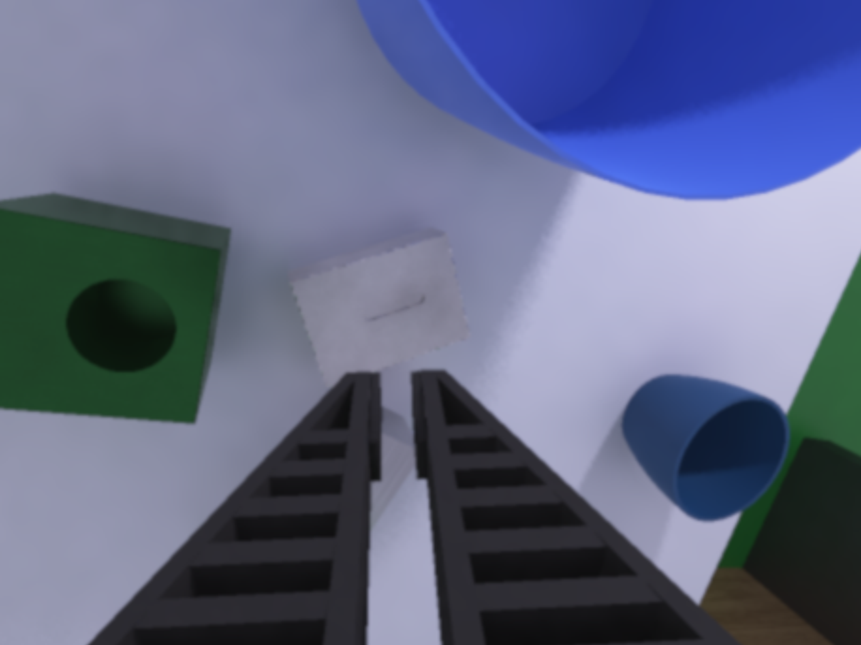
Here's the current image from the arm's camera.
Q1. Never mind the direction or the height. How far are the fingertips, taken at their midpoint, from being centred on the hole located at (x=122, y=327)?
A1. 0.076m

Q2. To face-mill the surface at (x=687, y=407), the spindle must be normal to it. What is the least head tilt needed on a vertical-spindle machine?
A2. 85 deg

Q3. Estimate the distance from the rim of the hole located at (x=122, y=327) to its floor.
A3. 0.038m

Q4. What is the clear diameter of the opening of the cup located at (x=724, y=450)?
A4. 0.081m

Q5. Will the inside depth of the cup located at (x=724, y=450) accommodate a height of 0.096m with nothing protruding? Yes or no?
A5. no

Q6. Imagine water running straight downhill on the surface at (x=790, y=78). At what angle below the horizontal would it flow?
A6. 79 deg

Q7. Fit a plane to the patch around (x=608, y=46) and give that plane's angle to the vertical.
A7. 90 deg

